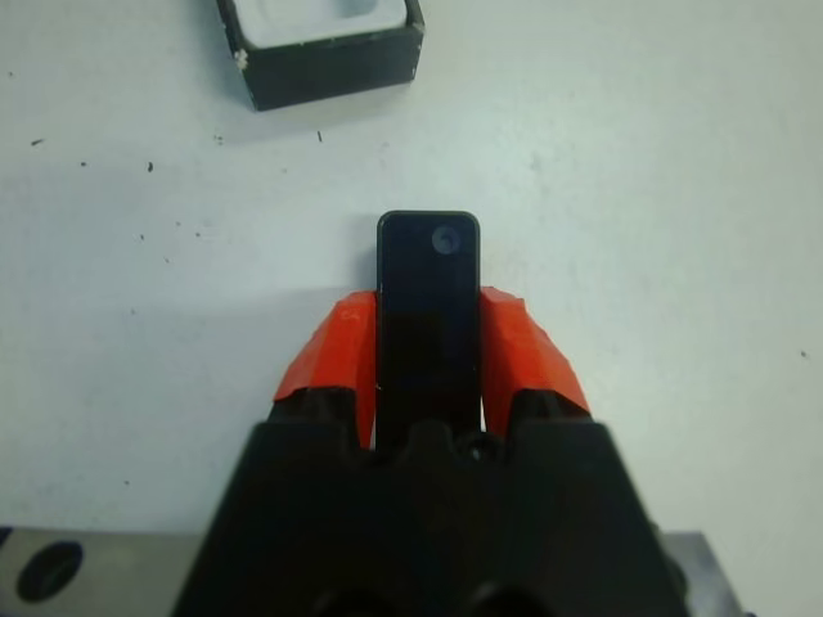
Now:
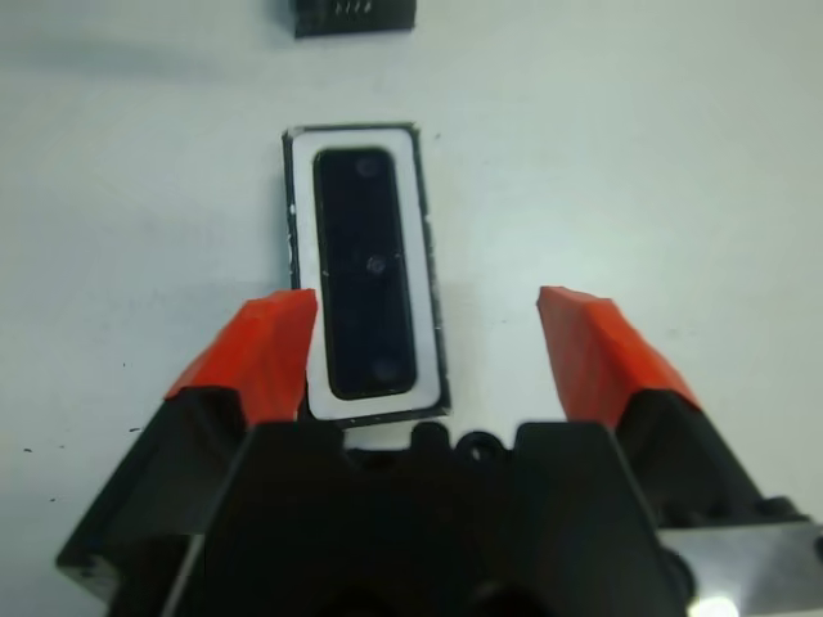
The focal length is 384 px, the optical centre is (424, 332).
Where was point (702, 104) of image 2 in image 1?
out of view
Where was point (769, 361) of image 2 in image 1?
[772, 20]
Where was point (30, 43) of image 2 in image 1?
out of view
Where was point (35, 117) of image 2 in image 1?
out of view
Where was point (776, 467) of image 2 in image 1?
[789, 130]
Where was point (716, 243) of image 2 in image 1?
out of view
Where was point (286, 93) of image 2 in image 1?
out of view
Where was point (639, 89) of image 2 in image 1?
out of view
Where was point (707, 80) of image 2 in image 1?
out of view
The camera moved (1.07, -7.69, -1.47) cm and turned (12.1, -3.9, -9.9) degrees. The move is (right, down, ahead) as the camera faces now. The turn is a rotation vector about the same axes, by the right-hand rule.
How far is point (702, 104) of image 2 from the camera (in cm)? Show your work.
Match in image 1: out of view, so can't triangulate
Estimated depth ≈ 18.7 cm
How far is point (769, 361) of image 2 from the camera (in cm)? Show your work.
Match in image 1: (772, 20)
Lens distortion: too large to triangulate
Estimated depth ≈ 16.5 cm
